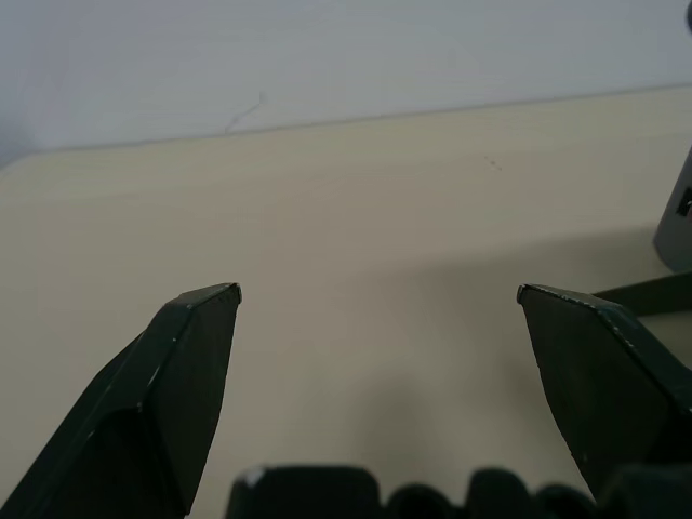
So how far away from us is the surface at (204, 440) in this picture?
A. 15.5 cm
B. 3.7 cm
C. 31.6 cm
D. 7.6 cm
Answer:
D
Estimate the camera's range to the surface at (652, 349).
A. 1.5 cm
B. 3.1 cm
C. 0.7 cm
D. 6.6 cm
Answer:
D
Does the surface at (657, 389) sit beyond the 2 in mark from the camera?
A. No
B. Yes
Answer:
B
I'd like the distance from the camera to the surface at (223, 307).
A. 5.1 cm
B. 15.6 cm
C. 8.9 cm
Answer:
C
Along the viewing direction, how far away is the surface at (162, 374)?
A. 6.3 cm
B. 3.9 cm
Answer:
A
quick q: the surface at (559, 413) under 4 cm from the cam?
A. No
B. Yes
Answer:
A
